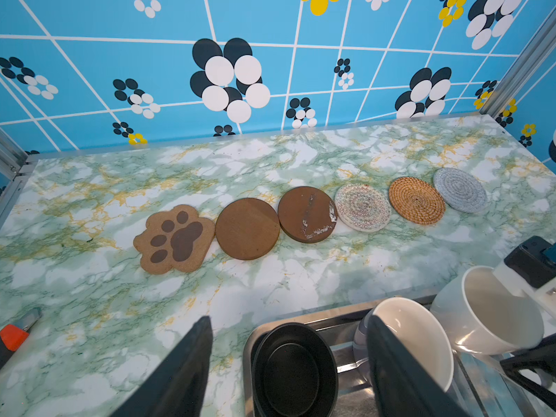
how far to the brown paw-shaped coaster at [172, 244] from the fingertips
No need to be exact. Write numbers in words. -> thirty-four centimetres
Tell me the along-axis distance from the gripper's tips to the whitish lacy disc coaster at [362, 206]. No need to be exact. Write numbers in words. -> thirty-two centimetres
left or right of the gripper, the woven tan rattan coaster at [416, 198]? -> right
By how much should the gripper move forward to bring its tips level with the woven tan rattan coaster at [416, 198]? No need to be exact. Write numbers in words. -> thirty-five centimetres
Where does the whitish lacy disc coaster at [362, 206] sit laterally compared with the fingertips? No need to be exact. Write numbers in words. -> right: fifteen centimetres
